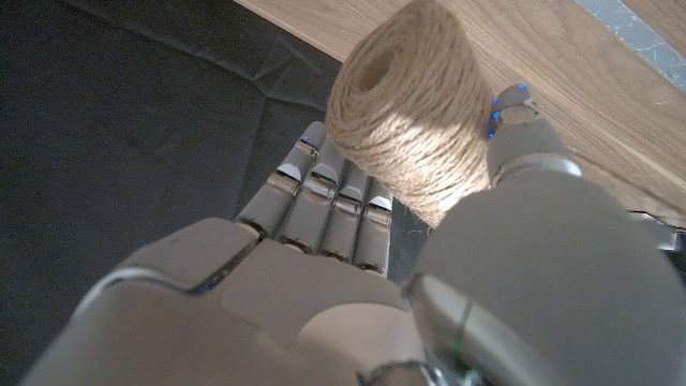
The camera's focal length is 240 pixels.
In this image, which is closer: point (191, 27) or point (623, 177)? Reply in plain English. Point (191, 27) and point (623, 177) differ in depth, and the closer of them is point (191, 27).
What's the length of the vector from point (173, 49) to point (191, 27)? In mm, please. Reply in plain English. The distance separating point (173, 49) and point (191, 27) is roughly 44 millimeters.
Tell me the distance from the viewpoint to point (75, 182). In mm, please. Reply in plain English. The z-distance from the camera to point (75, 182) is 347 millimeters.
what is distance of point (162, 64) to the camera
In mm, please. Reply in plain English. Point (162, 64) appears at a camera distance of 368 millimeters.
